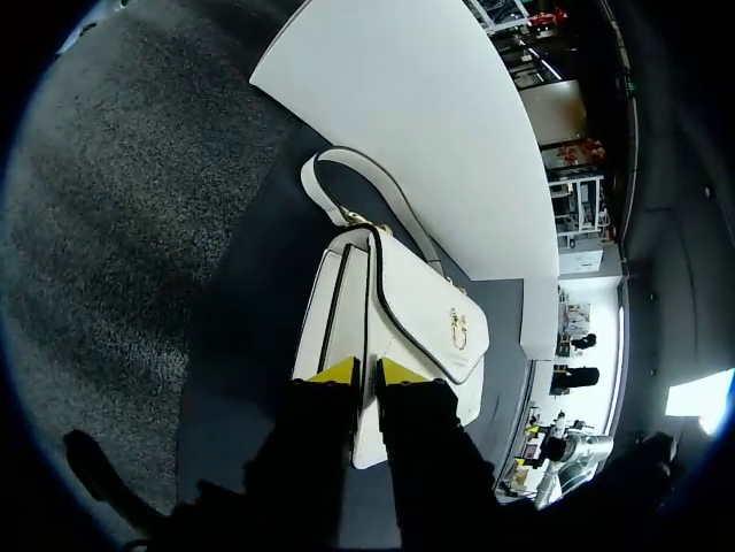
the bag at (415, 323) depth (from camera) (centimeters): 13
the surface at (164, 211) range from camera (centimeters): 10
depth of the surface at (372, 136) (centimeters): 15
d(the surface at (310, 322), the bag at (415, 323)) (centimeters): 6
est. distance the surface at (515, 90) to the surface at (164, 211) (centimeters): 21
